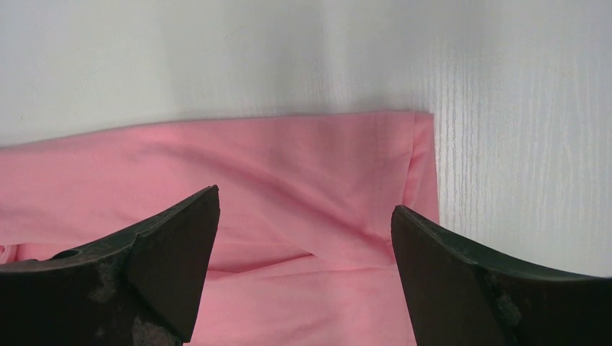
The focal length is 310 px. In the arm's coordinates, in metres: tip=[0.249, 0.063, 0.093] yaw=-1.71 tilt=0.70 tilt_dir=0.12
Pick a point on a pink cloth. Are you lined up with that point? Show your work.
Pink cloth: pixel (313, 174)
Going straight down, the gripper lands at: (327, 174)
Offset right in the image: about -0.009 m
Offset up in the image: about 0.000 m
Image right, in the arm's axes = (cos(yaw), sin(yaw)) = (cos(-1.71), sin(-1.71)) = (-0.139, -0.990)
Image up, in the arm's axes = (-sin(yaw), cos(yaw)) = (0.990, -0.139)
Move = offset right * image right + offset up * image up = -0.009 * (-0.139, -0.990) + 0.000 * (0.990, -0.139) = (0.001, 0.009) m
Goal = tip + move = (0.249, 0.063) + (0.001, 0.009) = (0.250, 0.072) m
Distance to move = sqrt(0.001^2 + 0.009^2) = 0.009 m
Lined up (within 0.02 m)? 0.009 < 0.02, so yes
